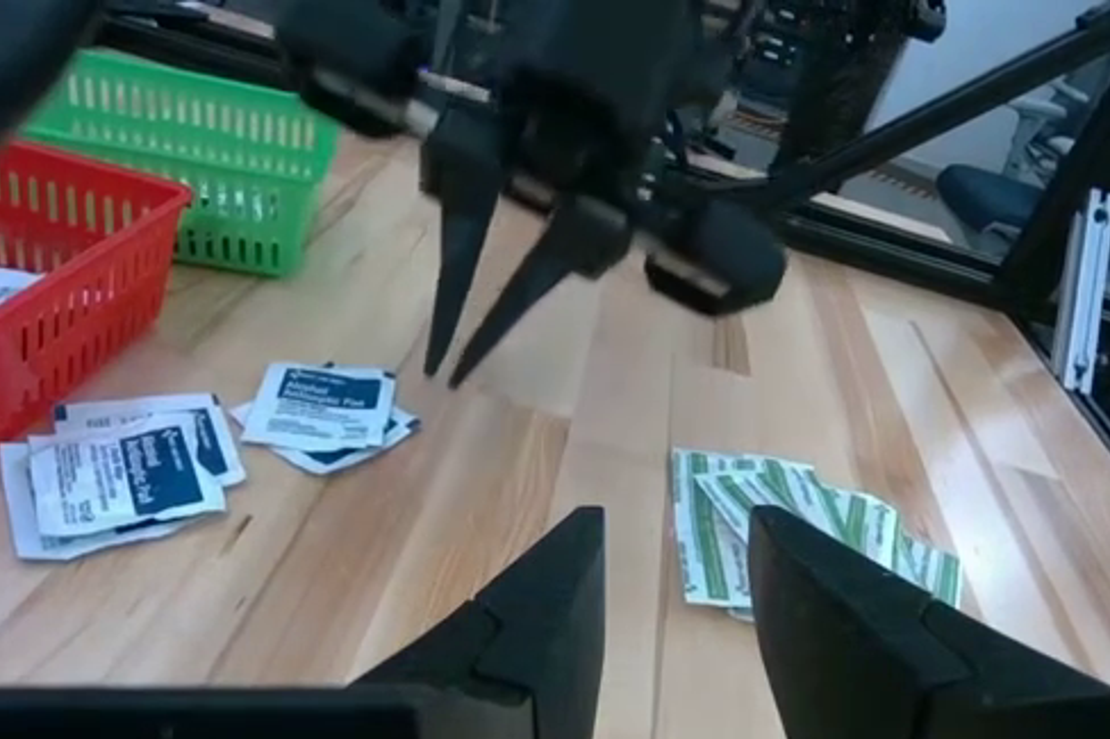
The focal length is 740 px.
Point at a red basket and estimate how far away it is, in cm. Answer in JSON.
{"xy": [55, 214], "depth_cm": 28.6}
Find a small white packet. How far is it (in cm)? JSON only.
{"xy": [324, 405], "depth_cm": 28.5}
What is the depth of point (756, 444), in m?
0.345
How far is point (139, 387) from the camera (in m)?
0.270
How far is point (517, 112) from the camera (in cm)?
24.2
